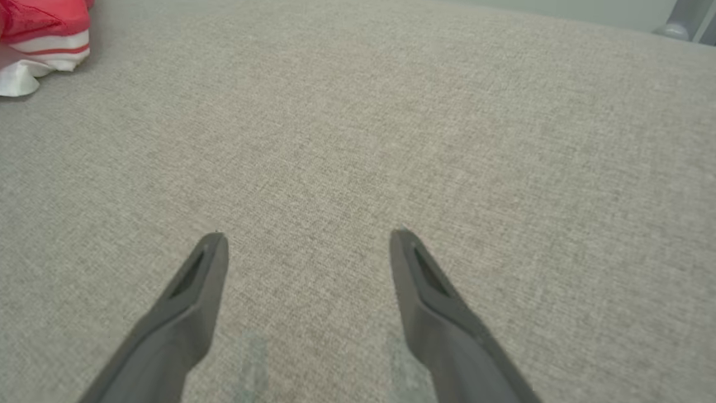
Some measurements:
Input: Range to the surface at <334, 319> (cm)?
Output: It's 14.1cm away.
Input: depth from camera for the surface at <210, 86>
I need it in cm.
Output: Roughly 24.5cm.
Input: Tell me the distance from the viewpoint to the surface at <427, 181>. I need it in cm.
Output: I'd estimate 18.2cm.
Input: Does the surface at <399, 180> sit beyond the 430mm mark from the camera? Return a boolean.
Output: False
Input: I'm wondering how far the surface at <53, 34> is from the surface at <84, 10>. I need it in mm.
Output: Close to 37mm.
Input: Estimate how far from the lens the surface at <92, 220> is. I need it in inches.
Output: 7.0in.
